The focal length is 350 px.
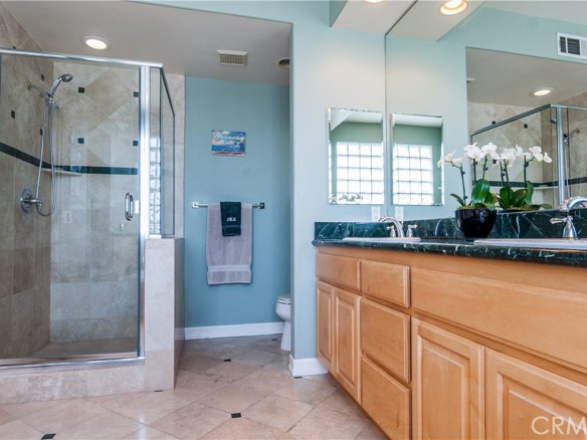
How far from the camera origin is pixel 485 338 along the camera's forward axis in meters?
0.85

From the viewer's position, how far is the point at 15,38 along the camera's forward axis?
2.37 metres

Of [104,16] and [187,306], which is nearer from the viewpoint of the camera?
[104,16]

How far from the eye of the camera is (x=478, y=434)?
2.81 feet

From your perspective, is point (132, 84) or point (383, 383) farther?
point (132, 84)

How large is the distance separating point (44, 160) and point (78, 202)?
1.21 ft

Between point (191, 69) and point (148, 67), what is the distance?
770 mm

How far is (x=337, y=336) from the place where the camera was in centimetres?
184

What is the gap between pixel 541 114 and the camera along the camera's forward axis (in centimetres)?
129

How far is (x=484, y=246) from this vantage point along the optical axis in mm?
841

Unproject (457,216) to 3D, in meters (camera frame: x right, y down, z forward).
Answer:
(0.71, -0.02, 1.51)

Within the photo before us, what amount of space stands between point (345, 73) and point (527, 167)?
140 cm

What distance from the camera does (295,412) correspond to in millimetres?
1759

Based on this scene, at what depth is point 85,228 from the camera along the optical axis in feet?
8.98

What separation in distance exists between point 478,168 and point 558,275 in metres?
1.10

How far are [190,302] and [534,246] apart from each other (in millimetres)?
2762

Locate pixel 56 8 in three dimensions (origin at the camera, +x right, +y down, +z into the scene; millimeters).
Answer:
(-1477, -1322, 2243)

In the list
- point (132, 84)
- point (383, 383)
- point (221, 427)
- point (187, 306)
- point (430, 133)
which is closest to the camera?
point (383, 383)

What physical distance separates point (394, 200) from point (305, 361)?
4.00ft

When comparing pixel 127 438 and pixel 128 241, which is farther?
pixel 128 241

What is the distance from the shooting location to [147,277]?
2.08 metres

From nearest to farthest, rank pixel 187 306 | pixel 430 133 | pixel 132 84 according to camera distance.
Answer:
pixel 430 133
pixel 132 84
pixel 187 306

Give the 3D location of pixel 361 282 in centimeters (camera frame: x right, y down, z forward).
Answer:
(30, 28, 157)
